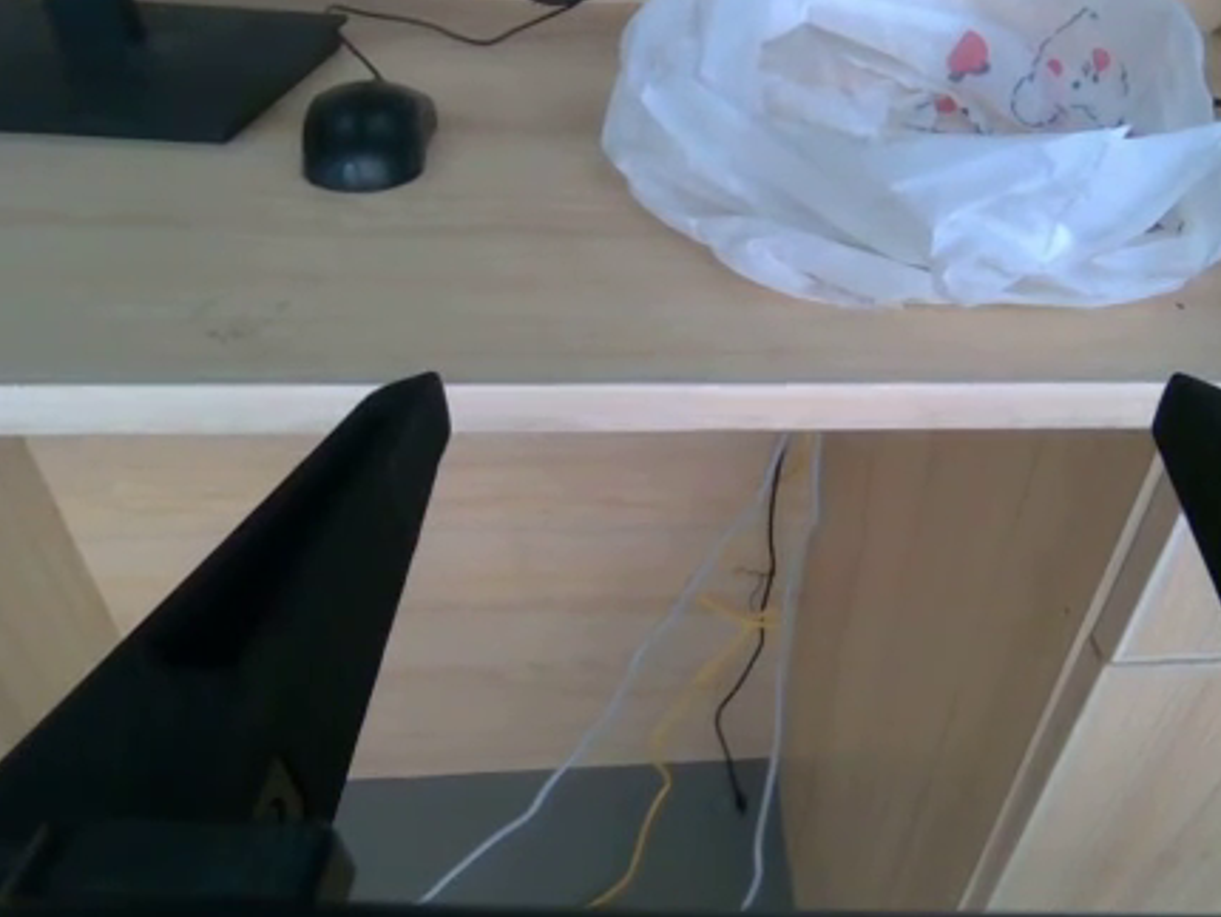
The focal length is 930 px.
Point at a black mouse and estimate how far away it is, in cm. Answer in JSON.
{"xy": [373, 120], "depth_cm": 40.3}
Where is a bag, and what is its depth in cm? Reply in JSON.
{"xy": [998, 55], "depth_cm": 50.3}
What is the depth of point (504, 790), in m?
1.15
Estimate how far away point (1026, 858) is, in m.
0.49
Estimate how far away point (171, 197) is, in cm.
38.7
